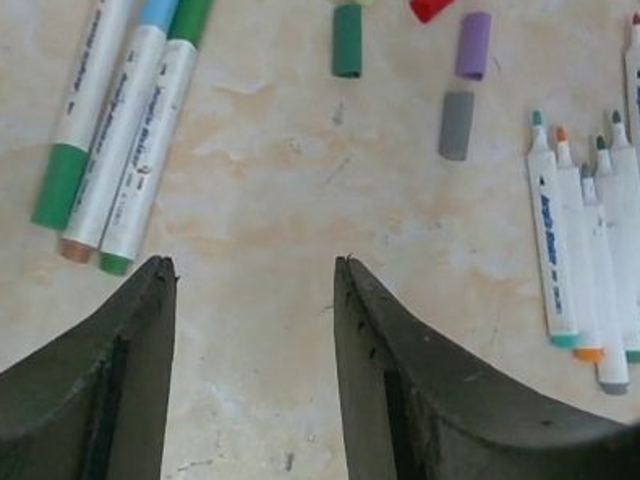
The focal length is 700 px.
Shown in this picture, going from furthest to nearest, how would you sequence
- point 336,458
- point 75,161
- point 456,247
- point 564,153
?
point 564,153, point 456,247, point 336,458, point 75,161

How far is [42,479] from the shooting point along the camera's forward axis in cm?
5.6

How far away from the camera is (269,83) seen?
0.939ft

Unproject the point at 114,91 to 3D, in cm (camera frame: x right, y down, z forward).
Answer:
(-7.7, -5.6, 25.4)

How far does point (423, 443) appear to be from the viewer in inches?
2.78

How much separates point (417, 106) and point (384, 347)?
0.772 feet

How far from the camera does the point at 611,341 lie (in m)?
0.35

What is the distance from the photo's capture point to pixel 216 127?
27.6cm

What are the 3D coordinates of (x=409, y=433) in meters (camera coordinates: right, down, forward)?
(0.009, 0.020, 0.077)

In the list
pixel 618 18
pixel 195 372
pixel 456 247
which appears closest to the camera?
pixel 195 372

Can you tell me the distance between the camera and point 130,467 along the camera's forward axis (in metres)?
0.09

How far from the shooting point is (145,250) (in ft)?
0.86

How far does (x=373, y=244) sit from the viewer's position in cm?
30.7

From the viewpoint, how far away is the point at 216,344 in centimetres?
27.4

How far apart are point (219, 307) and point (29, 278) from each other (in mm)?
73

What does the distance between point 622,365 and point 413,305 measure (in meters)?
0.11

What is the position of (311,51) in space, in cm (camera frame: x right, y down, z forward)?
(-0.4, -8.1, 29.5)

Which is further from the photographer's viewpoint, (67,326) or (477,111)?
(477,111)

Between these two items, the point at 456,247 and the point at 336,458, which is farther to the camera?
the point at 456,247

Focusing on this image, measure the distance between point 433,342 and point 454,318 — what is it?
228 millimetres

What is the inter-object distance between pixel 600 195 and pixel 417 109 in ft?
0.36

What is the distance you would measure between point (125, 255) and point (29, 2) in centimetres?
10.1
